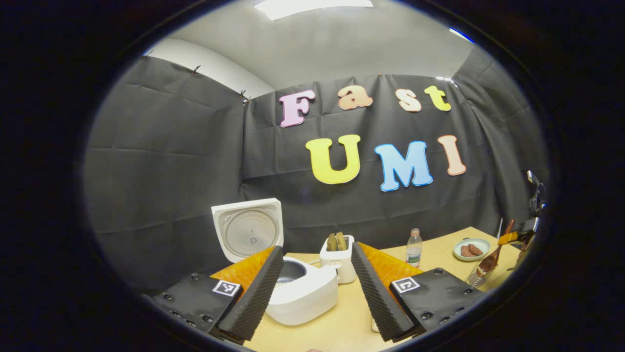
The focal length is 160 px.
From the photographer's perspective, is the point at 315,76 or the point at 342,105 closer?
the point at 342,105

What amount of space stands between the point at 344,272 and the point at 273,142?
104.0 cm

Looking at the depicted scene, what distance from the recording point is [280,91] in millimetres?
1203

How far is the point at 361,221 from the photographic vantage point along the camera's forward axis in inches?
35.47

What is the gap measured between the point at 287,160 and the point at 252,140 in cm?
40.3

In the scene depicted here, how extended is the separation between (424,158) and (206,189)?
144.3cm

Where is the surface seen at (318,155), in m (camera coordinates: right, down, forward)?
(0.025, -0.171, 1.008)

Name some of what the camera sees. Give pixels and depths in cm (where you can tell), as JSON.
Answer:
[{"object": "wire chopstick holder", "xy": [476, 277]}, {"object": "rice cooker", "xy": [302, 293], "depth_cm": 27.1}, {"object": "tabletop", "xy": [342, 327]}]

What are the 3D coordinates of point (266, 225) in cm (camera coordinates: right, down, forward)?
(-17.7, 20.0, 54.1)

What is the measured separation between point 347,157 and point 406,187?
436mm

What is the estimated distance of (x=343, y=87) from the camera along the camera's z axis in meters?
1.063

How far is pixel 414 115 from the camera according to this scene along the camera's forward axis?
0.905 m

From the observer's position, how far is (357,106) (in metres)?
1.011

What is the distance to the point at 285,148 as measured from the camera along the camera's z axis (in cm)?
107.9

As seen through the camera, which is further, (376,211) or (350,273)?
(376,211)

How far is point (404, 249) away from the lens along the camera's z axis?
26.53 inches

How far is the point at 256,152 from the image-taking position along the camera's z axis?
1139 millimetres

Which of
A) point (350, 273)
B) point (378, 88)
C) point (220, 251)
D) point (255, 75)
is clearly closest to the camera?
point (350, 273)
